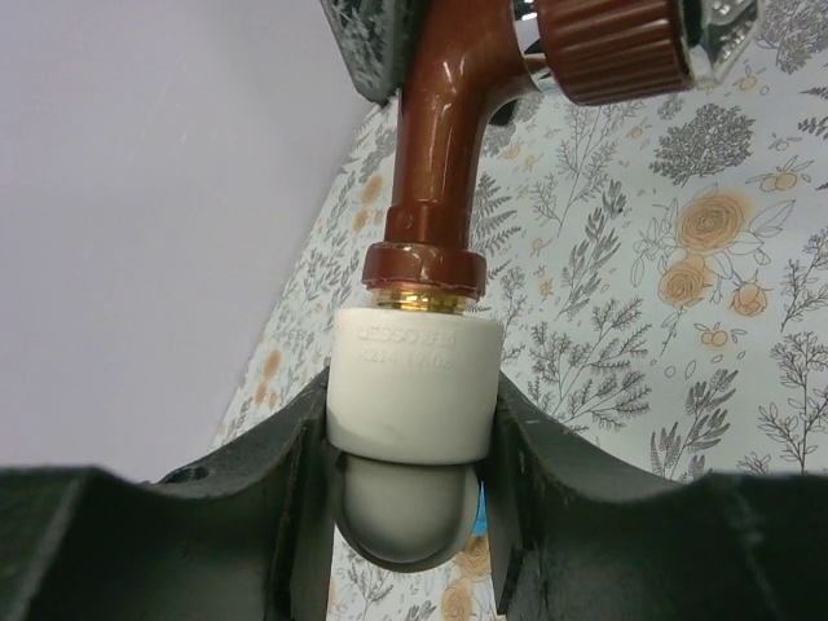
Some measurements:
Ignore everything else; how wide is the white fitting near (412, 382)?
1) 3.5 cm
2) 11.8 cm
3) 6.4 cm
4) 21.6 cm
1) 3.5 cm
